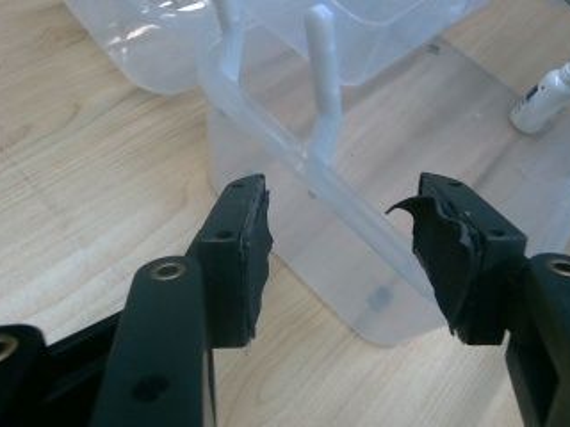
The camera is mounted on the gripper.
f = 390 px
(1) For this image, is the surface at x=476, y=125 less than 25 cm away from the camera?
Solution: No.
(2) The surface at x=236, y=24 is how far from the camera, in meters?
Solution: 0.166 m.
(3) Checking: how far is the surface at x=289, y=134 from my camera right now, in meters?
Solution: 0.159 m.
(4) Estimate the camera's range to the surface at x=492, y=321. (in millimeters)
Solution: 79 mm.
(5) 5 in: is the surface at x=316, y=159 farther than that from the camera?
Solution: Yes.
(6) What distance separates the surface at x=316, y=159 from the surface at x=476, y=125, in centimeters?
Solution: 24.9 cm.
